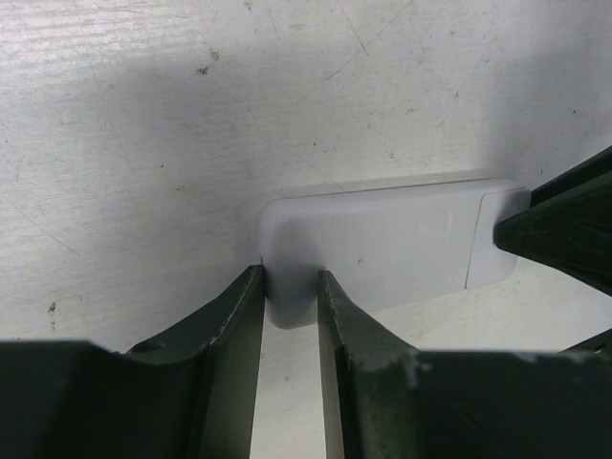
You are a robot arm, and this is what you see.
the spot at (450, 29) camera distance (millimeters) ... 152
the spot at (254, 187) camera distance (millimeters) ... 144
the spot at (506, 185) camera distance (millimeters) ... 174
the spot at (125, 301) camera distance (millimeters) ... 140
